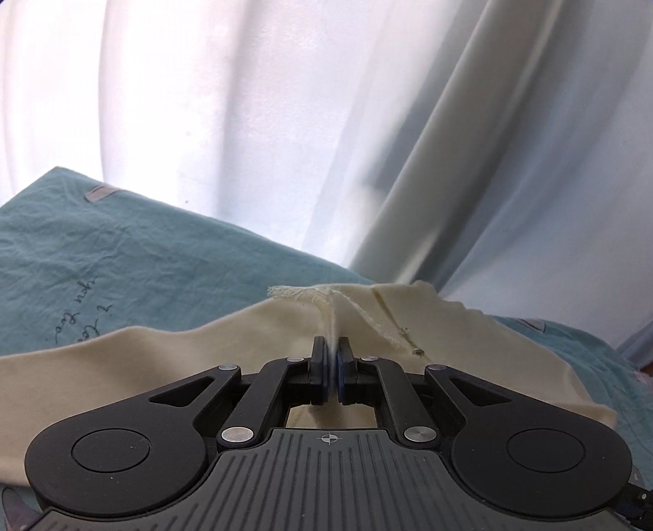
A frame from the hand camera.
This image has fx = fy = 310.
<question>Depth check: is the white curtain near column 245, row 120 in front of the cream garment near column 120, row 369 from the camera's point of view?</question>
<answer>no</answer>
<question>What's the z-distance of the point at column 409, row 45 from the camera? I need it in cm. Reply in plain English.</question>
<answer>Maybe 22.6 centimeters.</answer>
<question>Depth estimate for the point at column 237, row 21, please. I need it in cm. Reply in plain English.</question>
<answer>The point at column 237, row 21 sits about 22.3 centimeters away.</answer>
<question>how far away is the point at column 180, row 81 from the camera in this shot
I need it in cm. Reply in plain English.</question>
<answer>26.8 centimeters.</answer>
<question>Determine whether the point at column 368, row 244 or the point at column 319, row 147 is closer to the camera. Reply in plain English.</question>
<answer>The nearer one is the point at column 319, row 147.</answer>
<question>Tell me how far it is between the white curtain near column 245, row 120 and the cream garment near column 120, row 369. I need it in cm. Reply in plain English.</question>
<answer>It comes to 26.5 centimeters.</answer>
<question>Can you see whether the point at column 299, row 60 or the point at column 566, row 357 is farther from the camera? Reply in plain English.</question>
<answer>The point at column 566, row 357, by depth.</answer>
